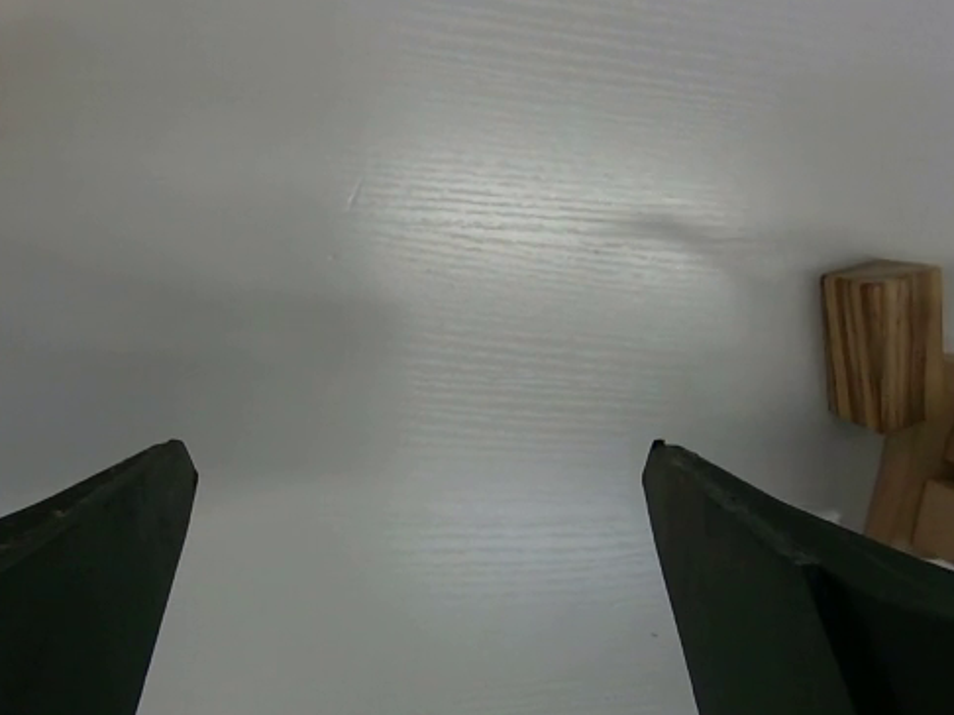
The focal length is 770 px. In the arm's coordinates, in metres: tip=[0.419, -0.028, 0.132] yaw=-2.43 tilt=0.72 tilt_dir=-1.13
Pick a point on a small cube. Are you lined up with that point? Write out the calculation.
Small cube: pixel (884, 305)
Spot straight below the gripper: (346, 357)
Gap right in the image: about 0.192 m
Gap up in the image: about 0.016 m
Image right, in the arm's axes = (cos(yaw), sin(yaw)) = (cos(-2.43), sin(-2.43)) = (-0.757, -0.653)
Image up, in the arm's axes = (-sin(yaw), cos(yaw)) = (0.653, -0.757)
Move = gap right * image right + gap up * image up = 0.192 * (-0.757, -0.653) + 0.016 * (0.653, -0.757) = (-0.135, -0.137) m
Target = tip + move = (0.419, -0.028) + (-0.135, -0.137) = (0.284, -0.165) m
Distance to move = sqrt((-0.135)^2 + (-0.137)^2) = 0.192 m
Lined up (within 0.02 m)? 0.192 >= 0.02, so no
